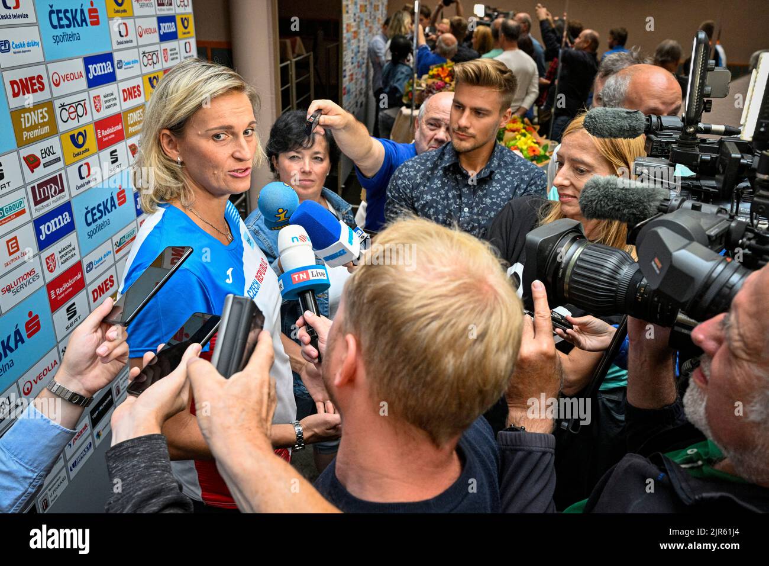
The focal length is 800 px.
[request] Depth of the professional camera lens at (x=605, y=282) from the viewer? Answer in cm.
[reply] 103.5 centimetres.
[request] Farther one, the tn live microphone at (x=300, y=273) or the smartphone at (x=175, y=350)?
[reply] The tn live microphone.
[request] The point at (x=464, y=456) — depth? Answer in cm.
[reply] 97.5 centimetres.
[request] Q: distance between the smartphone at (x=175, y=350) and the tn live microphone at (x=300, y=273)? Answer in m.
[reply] 0.313 metres.
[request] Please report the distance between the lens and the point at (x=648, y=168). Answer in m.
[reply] 1.131 metres.
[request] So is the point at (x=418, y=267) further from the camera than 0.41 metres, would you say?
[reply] Yes.
